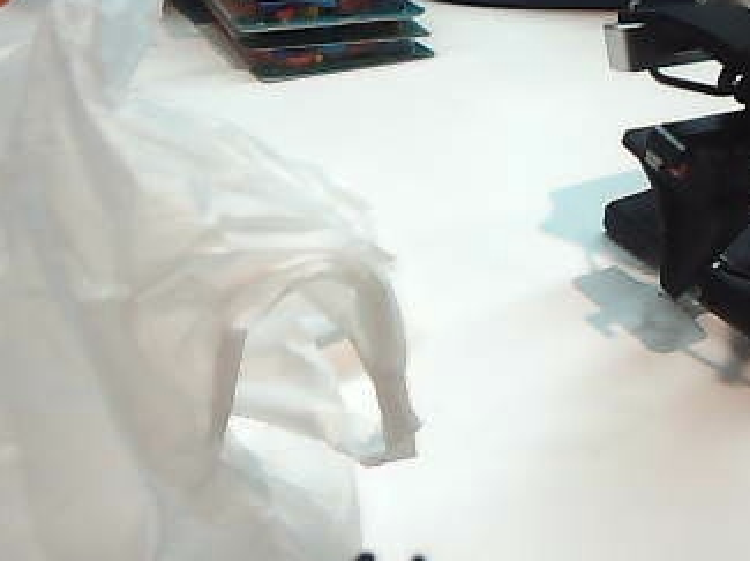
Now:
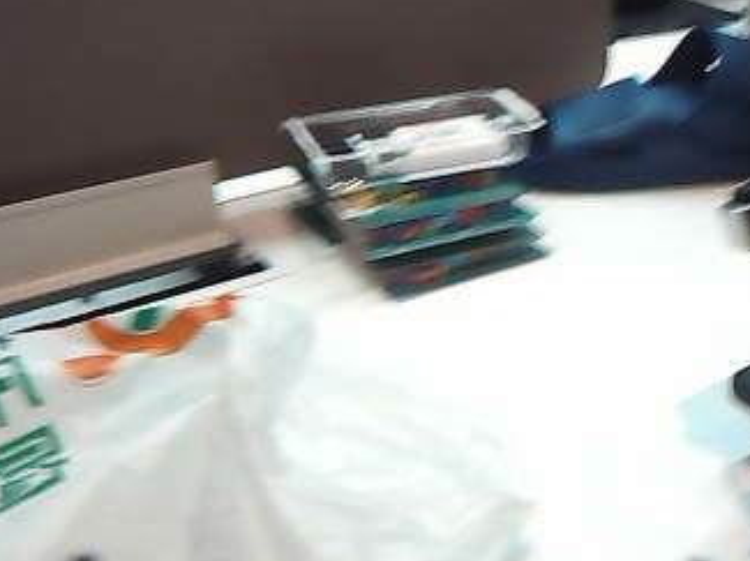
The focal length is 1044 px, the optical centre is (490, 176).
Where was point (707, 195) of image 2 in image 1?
[599, 19]
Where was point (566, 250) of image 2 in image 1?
[452, 53]
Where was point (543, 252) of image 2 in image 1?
[428, 50]
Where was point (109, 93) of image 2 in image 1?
out of view
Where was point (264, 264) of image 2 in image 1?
hidden
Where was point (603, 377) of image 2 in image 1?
[477, 166]
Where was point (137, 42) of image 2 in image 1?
out of view
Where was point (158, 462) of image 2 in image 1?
out of view
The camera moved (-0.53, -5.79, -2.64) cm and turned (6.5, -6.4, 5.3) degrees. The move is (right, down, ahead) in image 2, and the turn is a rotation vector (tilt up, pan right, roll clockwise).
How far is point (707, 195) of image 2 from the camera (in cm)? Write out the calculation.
Match in image 1: (599, 19)
Lens distortion: small
Corrected for the turn = (599, 19) rotated by (-6.5, 6.4, -5.3) degrees = (707, 122)
Parallax in y = 122 - 195 = -73 px
Pixels from centre = 122 - 176 = -54 px
Depth = (focal length * move down - pixels from centre * move ahead) / parallax = (1044 * (-5.79) - (-54) * (-2.64)) / (-73) = (-6044.76 - 142.56) / (-73) = -6187.32 / (-73) = 84.8 cm
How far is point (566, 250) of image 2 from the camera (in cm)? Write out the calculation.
Match in image 1: (452, 53)
Lens distortion: small
Corrected for the turn = (452, 53) rotated by (-6.5, 6.4, -5.3) degrees = (563, 170)
Parallax in y = 170 - 250 = -80 px
Pixels from centre = 170 - 176 = -6 px
Depth = (focal length * move down - pixels from centre * move ahead) / parallax = (1044 * (-5.79) - (-6) * (-2.64)) / (-80) = (-6044.76 - 15.84) / (-80) = -6060.6 / (-80) = 75.8 cm
